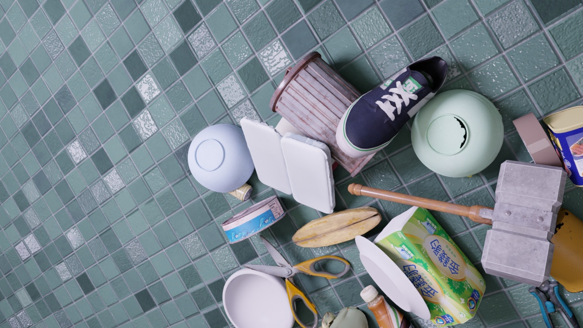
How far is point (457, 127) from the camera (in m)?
0.652
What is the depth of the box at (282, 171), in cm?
79.2
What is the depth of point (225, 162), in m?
0.837
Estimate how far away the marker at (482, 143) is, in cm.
71.2
